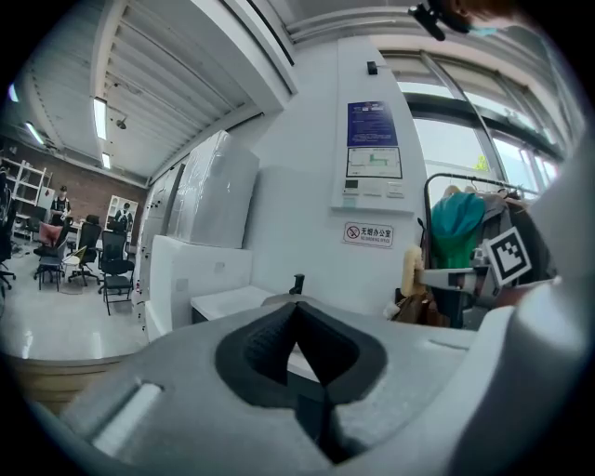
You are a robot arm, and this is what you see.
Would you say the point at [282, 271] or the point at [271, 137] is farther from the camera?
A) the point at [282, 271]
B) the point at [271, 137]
B)
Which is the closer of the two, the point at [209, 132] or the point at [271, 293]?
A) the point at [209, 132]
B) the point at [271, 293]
B)
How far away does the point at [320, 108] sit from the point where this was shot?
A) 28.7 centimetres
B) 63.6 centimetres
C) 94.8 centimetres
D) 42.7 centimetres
C)
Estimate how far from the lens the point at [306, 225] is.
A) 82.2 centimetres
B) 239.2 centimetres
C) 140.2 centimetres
A)
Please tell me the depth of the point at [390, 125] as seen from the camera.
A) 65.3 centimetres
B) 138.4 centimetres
A)
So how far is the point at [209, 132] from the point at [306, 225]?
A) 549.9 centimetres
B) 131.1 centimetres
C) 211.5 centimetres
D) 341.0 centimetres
C)
